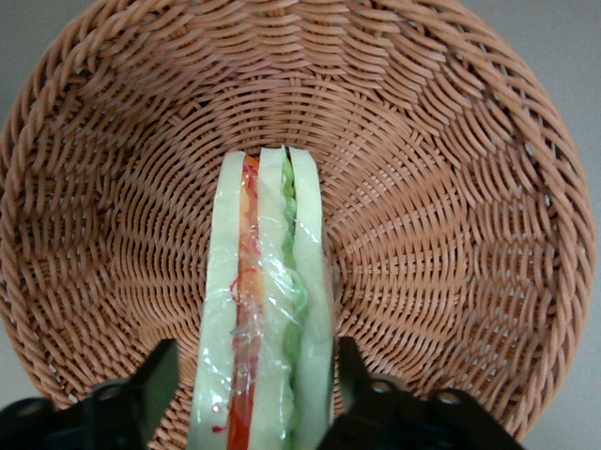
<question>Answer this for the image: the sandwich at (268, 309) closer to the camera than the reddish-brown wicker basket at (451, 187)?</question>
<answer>yes</answer>
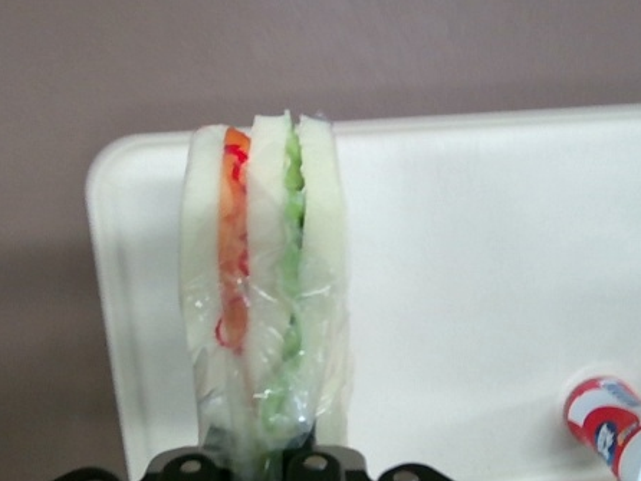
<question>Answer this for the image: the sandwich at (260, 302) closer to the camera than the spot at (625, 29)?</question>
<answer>yes</answer>
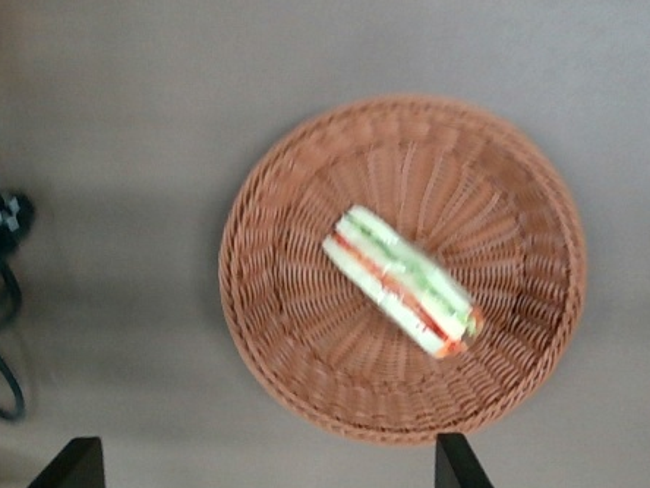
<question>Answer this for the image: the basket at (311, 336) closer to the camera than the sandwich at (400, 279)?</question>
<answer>no</answer>
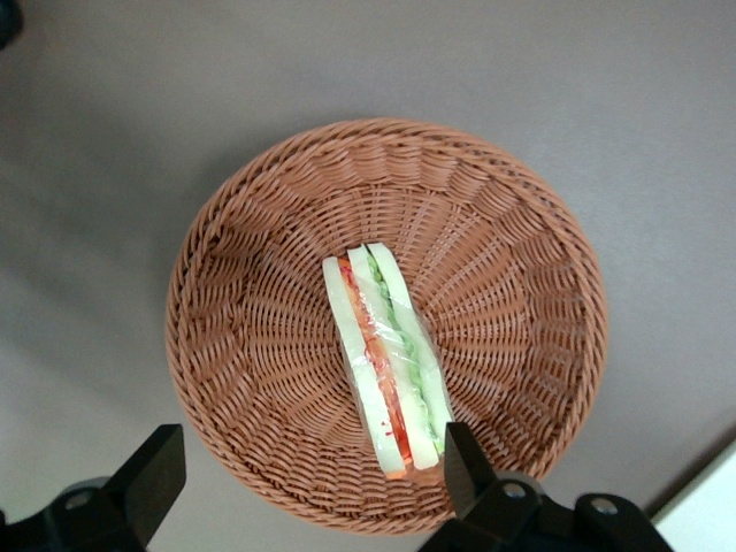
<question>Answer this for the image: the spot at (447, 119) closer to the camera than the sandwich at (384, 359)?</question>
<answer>no</answer>
